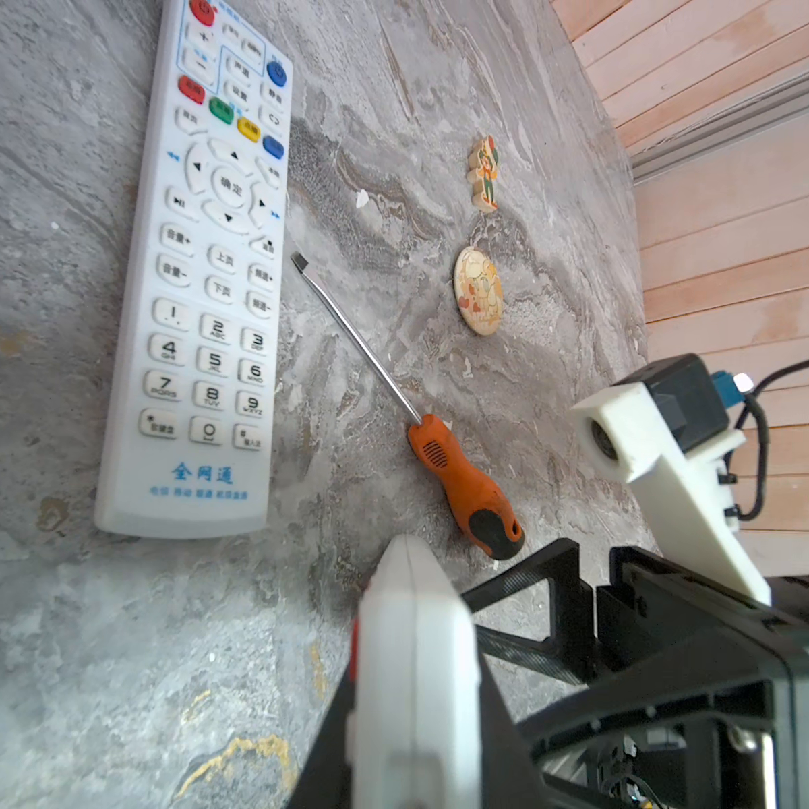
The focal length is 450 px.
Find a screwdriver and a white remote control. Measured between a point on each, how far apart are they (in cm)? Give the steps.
Screwdriver: pixel (481, 507), depth ≈ 25.3 cm
White remote control: pixel (189, 416), depth ≈ 13.9 cm
Gap across the image ≈ 11.7 cm
Depth gap = 25.3 - 13.9 = 11.4 cm
Straight-line distance = sqrt(gap across the image^2 + depth gap^2) = sqrt(11.7^2 + 11.4^2) = 16.3 cm
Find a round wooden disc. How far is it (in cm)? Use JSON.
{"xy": [476, 284], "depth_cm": 30.9}
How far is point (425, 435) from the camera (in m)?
0.238
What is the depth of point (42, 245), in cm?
13.3
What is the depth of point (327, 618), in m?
0.197
